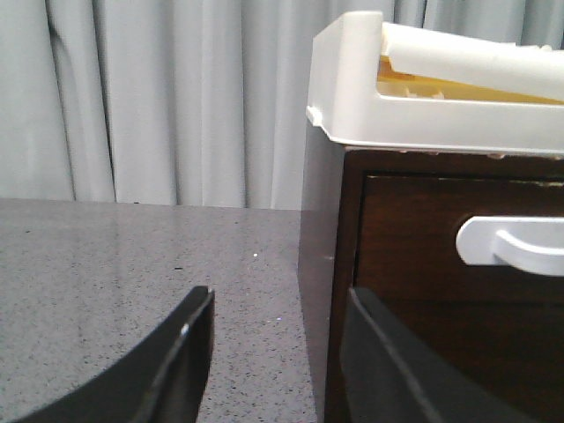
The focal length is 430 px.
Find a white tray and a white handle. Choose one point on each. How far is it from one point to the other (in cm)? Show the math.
White tray: at (441, 87), depth ≈ 24.9 cm
White handle: at (511, 242), depth ≈ 24.3 cm
Gap across the image ≈ 9.5 cm
Depth gap = 24.9 - 24.3 = 0.6 cm
Total distance = √(gap across the image² + depth gap²) = √(9.5² + 0.6²) = 9.5 cm
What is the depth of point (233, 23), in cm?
74.2
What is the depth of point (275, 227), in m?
0.727
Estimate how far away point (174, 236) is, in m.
0.683
